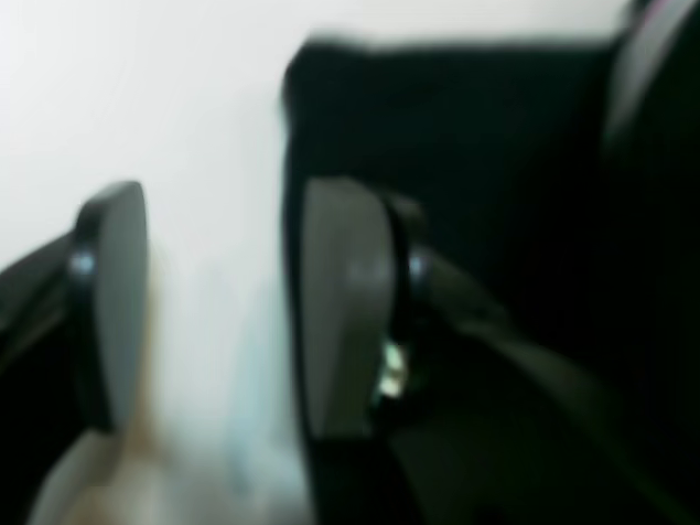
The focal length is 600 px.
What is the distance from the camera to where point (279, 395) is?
0.499 feet

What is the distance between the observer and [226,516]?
14.8 cm

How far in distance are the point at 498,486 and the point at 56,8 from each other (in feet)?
0.430

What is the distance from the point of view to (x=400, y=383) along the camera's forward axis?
0.302 ft

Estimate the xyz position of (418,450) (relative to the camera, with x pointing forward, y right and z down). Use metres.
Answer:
(0.095, 0.010, 0.029)

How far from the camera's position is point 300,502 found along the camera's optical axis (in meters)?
0.155

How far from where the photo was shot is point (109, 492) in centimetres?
13.6

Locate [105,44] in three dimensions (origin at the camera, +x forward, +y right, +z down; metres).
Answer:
(0.132, -0.057, -0.051)

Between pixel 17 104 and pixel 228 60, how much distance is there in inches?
2.03

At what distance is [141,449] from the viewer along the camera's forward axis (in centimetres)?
13.9

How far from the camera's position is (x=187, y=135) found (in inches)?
5.54

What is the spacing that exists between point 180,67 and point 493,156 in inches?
3.15

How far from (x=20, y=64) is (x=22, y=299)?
7.5 cm

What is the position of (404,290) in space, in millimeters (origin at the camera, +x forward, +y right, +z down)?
(88, 7, 4)

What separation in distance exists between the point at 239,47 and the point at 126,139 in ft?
0.121

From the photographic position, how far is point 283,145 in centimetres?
15.1

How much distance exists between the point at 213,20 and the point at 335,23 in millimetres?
32

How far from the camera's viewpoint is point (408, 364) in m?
0.091
